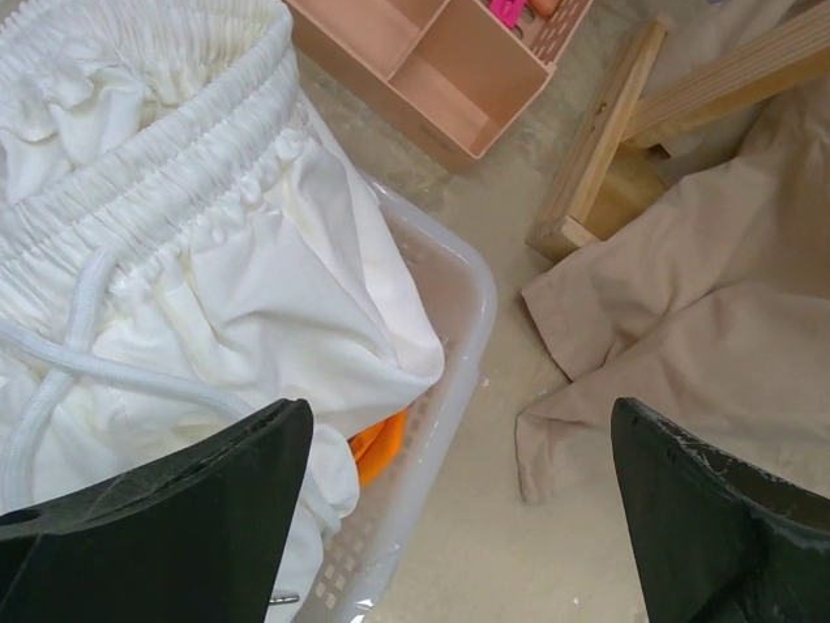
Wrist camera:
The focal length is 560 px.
Distance to the camera of the drawstring located at 84,363, compared with the basket located at 456,311: closer.
Moving the basket located at 456,311 over to the drawstring located at 84,363 requires a horizontal shift in the frame to the left.
